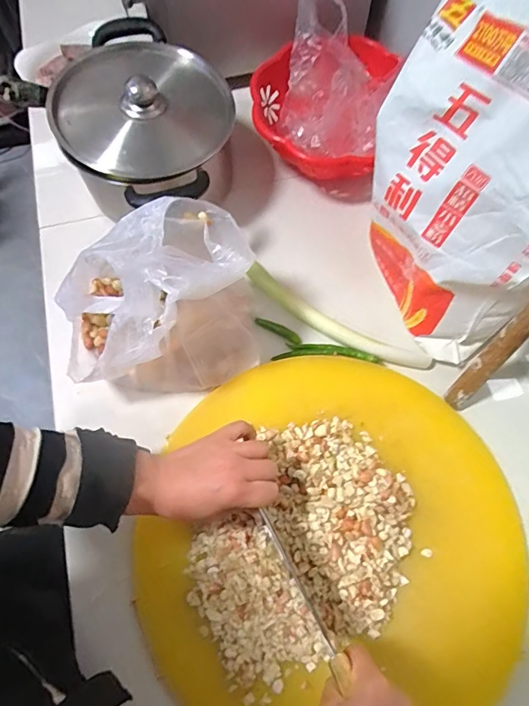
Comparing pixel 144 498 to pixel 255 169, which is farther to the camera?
pixel 255 169

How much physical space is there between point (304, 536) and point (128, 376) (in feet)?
0.95

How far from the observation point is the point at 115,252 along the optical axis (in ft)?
1.54

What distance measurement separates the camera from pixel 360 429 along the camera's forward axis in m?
0.54

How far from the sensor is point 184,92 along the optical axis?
58.0 cm

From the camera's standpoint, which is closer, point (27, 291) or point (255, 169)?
point (255, 169)

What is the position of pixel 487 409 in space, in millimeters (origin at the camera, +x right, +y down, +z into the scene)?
(283, 72, 569)

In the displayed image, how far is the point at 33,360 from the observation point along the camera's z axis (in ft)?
5.10

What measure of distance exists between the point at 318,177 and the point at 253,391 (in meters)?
0.34

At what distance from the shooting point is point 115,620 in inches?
18.91

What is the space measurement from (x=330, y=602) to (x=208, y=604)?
0.419 ft

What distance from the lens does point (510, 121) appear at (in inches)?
15.61

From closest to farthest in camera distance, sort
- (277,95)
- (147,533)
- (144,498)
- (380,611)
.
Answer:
(144,498) < (380,611) < (147,533) < (277,95)

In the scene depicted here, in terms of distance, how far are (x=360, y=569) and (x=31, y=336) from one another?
1.45 meters

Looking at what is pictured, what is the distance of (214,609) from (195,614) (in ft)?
0.07

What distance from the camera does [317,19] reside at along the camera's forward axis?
660 millimetres

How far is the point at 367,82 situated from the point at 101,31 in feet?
1.31

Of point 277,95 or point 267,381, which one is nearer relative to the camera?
point 267,381

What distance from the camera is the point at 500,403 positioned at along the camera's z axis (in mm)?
570

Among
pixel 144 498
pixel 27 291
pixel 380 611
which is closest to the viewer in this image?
pixel 144 498

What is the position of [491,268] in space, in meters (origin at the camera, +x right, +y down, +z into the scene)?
(0.235, -0.087, 0.465)

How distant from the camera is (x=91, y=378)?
0.49 m

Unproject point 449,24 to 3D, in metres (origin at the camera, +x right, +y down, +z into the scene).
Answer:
(0.176, -0.312, 0.425)
